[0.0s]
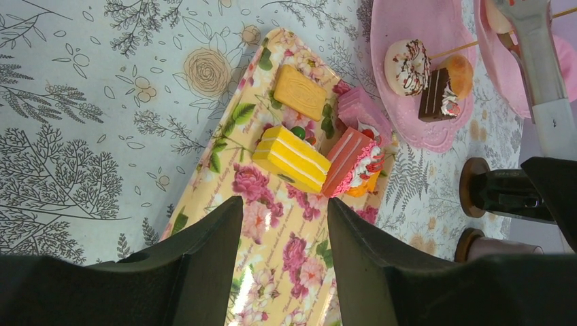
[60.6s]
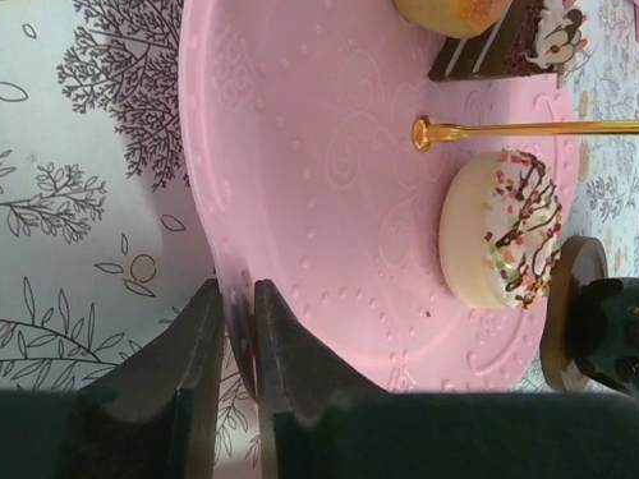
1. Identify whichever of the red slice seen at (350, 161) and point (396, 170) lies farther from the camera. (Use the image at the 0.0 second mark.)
Point (396, 170)
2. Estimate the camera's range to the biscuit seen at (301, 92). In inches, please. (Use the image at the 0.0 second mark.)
10.9 in
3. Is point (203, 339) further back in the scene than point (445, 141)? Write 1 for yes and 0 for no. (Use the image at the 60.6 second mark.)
0
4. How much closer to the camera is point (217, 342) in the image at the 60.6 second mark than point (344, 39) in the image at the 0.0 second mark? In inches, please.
7.9 in
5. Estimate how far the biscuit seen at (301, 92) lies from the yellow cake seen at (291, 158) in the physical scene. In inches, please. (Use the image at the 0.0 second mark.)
2.8 in
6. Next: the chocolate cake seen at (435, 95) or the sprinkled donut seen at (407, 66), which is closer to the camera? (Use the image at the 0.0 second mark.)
The sprinkled donut
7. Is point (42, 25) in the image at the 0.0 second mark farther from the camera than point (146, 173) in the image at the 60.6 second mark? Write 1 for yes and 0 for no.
1
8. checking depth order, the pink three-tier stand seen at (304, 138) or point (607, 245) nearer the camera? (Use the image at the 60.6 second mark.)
The pink three-tier stand seen at (304, 138)
